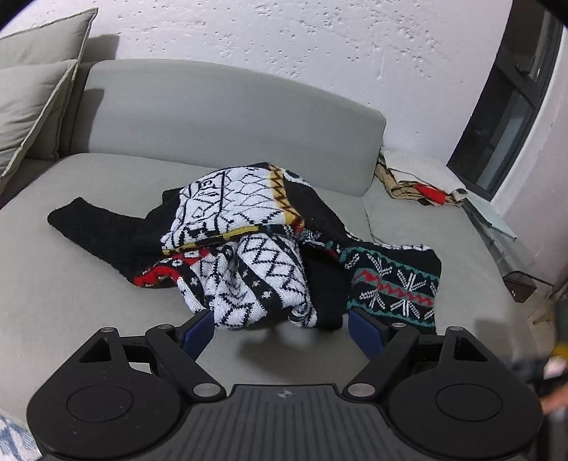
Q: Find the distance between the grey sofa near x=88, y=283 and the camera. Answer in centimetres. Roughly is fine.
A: 27 cm
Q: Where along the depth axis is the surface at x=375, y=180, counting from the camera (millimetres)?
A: 680 mm
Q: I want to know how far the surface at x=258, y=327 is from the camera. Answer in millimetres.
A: 299 mm
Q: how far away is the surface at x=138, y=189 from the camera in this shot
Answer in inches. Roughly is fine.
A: 17 in
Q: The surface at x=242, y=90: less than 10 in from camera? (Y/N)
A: N
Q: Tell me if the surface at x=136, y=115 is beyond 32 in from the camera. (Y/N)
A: N
